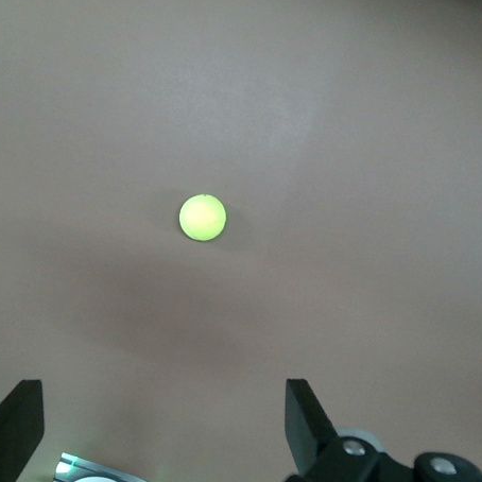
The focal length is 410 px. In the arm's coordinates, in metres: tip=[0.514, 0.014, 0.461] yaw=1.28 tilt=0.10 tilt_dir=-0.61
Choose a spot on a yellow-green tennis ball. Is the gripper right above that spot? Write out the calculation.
Yellow-green tennis ball: at (202, 213)
Where the gripper would land: (193, 222)
Error right in the image ≈ 0.012 m
Error up in the image ≈ 0.012 m
Image right, in the arm's axes = (cos(yaw), sin(yaw)) = (cos(1.28), sin(1.28)) = (0.287, 0.958)
Image up, in the arm's axes = (-sin(yaw), cos(yaw)) = (-0.958, 0.287)
Move = error right × image right + error up × image up = 0.012 × (0.287, 0.958) + 0.012 × (-0.958, 0.287) = (-0.008, 0.015) m
Target = tip + move = (0.514, 0.014) + (-0.008, 0.015) = (0.506, 0.029) m
Length of the move = √((-0.008)² + 0.015²) = 0.017 m
Lined up (within 0.02 m)? 0.017 < 0.02, so yes
